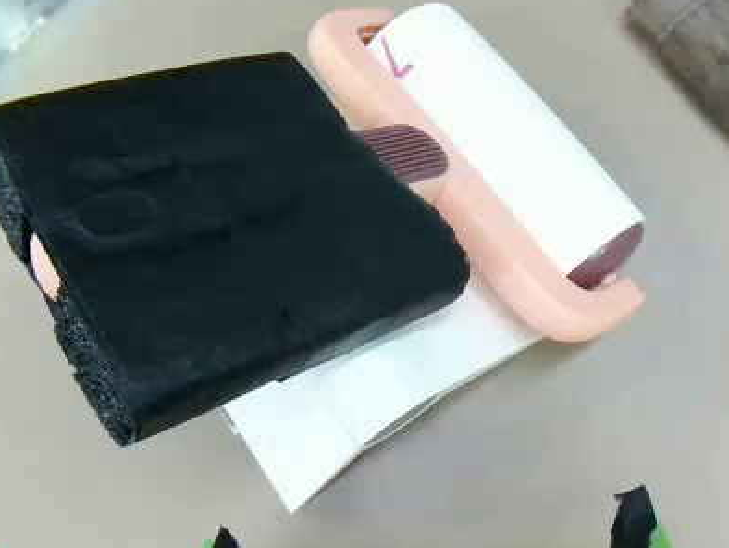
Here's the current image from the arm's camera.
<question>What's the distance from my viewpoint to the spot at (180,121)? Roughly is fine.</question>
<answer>15cm</answer>
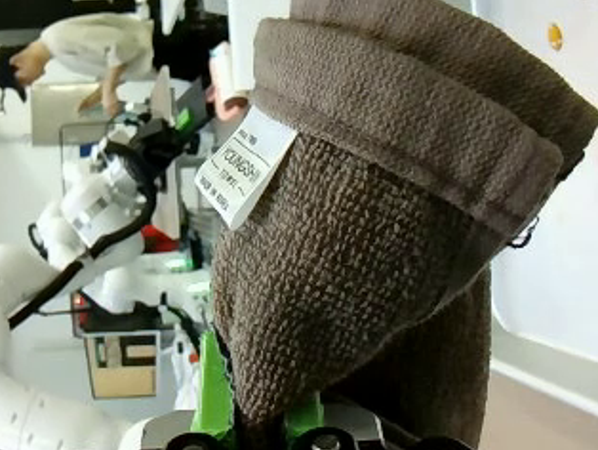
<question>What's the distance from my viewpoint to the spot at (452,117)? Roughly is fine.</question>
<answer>10cm</answer>
